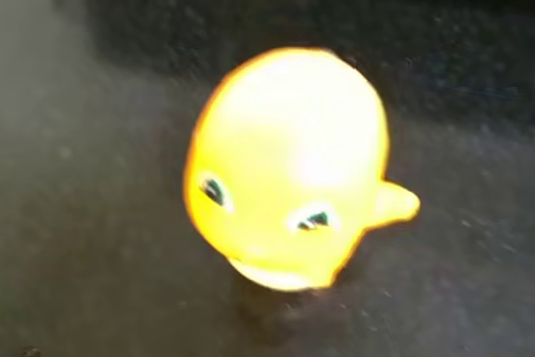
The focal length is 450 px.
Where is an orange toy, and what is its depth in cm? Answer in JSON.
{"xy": [288, 193], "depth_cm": 11.9}
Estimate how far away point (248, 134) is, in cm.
12.1
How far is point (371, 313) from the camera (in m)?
0.235
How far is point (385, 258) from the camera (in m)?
0.244
